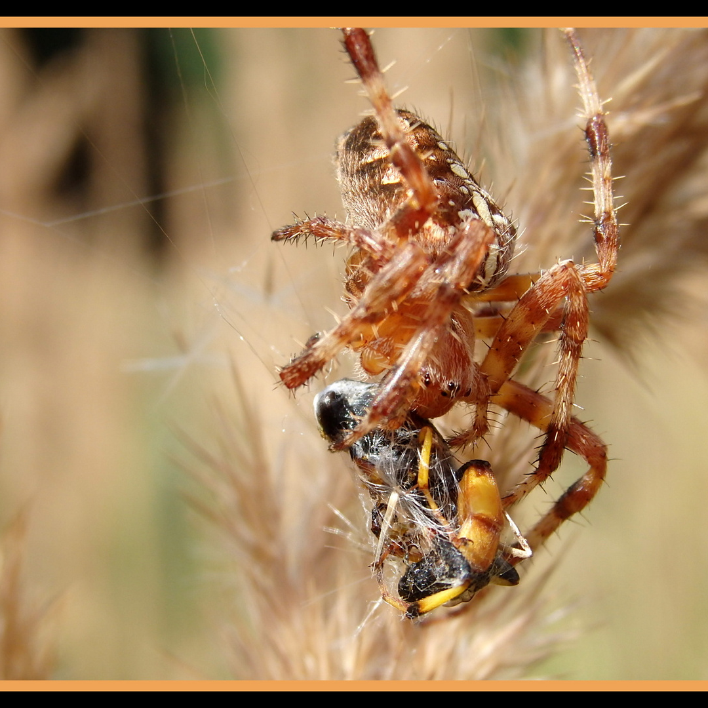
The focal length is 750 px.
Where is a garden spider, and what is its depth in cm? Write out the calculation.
Pixel: (452, 279)
Edges: (347, 28), (551, 531)
Size in the image = sqrt((551 - 347)^2 + (531 - 28)^2) = 543 px
Physical size: about 2.6 cm
Distance from the camera = focal length * physical size / size in the image = 750 * 2.6 / 543 = 3.6 cm
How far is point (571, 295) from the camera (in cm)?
3.5
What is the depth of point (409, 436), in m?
0.033
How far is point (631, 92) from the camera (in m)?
0.042
